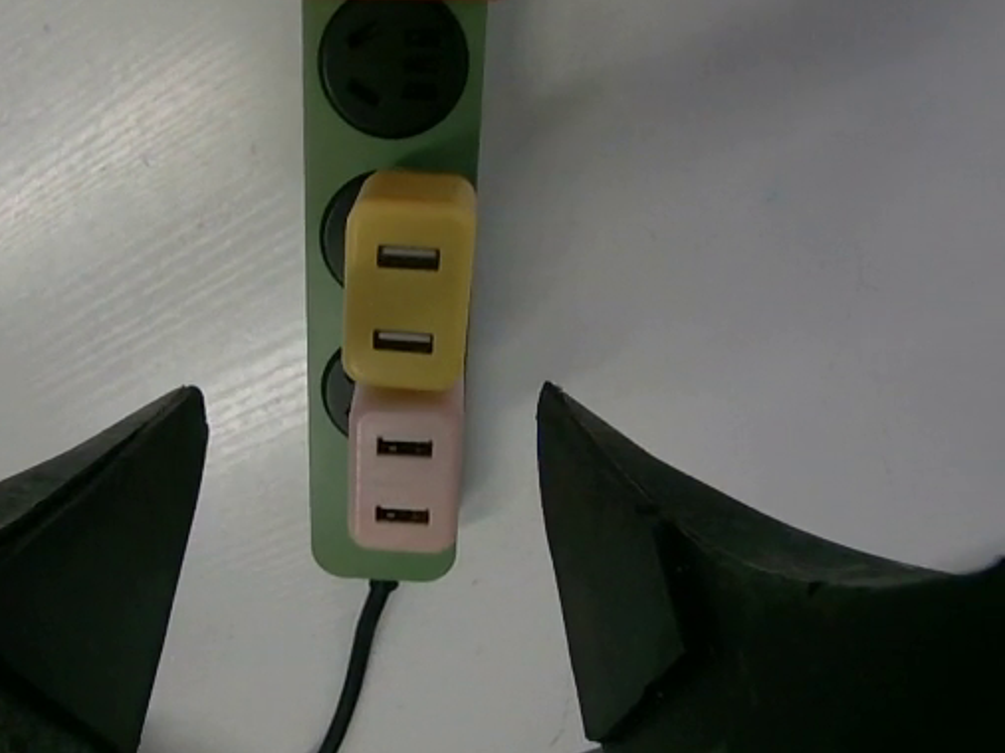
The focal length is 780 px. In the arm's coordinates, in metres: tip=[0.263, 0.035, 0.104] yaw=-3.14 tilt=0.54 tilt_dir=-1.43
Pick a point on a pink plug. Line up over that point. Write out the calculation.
Pink plug: pixel (403, 430)
Spot straight below the gripper: (375, 375)
Gap right in the picture ≈ 0.006 m
Gap up in the picture ≈ -0.016 m
Picture right, in the arm's axes = (cos(yaw), sin(yaw)) = (cos(-3.14), sin(-3.14)) = (-1.000, -0.002)
Picture up, in the arm's axes = (-sin(yaw), cos(yaw)) = (0.002, -1.000)
Move = gap right * picture right + gap up * picture up = 0.006 * (-1.000, -0.002) + (-0.016) * (0.002, -1.000) = (-0.006, 0.016) m
Target = tip + move = (0.263, 0.035) + (-0.006, 0.016) = (0.257, 0.051) m
Distance to move = sqrt((-0.006)^2 + 0.016^2) = 0.017 m
Lined up to begin with (within 0.02 m)? 0.017 < 0.02, so yes
